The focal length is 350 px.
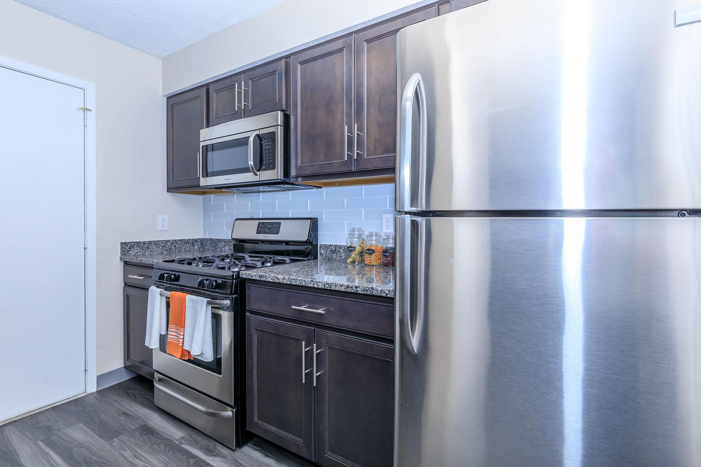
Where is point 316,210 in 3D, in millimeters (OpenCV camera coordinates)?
(-232, -153, 2352)

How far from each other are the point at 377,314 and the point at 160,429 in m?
1.52

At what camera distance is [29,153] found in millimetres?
2070

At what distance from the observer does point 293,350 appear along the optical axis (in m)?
1.58

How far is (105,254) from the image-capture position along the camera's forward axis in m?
2.42

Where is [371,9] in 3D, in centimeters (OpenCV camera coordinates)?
(11, -110, 171)

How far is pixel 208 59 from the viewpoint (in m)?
2.40

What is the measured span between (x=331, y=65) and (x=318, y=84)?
0.12 m

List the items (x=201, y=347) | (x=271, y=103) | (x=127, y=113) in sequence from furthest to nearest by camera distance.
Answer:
(x=127, y=113), (x=271, y=103), (x=201, y=347)

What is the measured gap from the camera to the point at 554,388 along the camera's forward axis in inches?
32.3

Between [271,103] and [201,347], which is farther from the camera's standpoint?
[271,103]

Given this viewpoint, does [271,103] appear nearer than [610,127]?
No

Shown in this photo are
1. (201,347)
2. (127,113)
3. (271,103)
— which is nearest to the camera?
(201,347)

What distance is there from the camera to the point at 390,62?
1.66m

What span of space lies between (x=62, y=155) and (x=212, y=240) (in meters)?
1.15

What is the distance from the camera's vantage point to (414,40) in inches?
39.0

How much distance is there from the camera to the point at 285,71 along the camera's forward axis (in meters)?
2.04

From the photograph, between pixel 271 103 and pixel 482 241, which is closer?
pixel 482 241

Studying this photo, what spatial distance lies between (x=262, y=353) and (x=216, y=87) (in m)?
1.80

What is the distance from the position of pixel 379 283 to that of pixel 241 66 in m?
1.72

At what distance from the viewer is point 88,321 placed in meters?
2.34

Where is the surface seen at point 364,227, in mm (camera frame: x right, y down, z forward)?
(90, -35, 2152)

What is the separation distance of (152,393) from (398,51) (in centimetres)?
257
